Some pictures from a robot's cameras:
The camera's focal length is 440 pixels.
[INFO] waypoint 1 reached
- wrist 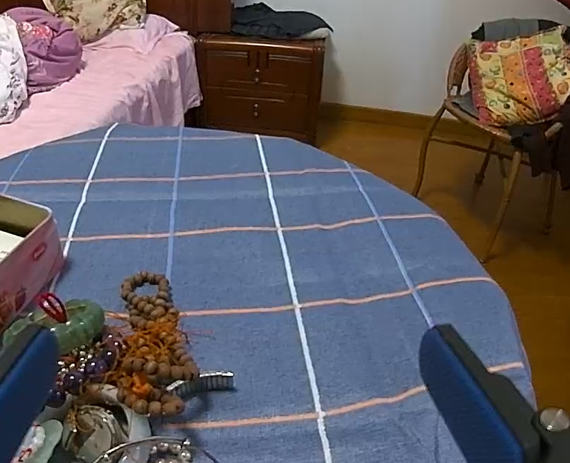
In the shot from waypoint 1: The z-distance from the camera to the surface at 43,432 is 18.3 cm.
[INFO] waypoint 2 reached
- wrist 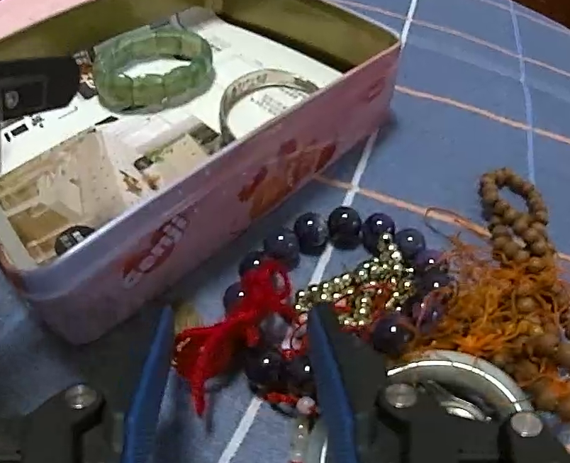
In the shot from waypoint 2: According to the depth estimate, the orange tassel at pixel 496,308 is 14.4 cm from the camera.
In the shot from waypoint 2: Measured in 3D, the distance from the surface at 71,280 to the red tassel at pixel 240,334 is 5.5 cm.
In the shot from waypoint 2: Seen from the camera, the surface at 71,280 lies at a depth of 11.1 cm.
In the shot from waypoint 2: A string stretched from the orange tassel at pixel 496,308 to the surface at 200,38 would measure 20.5 cm.
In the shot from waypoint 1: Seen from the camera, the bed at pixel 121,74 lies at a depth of 123.7 cm.
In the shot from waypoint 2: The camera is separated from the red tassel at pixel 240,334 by 13.7 cm.
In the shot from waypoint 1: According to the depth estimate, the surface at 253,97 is 176.1 cm from the camera.
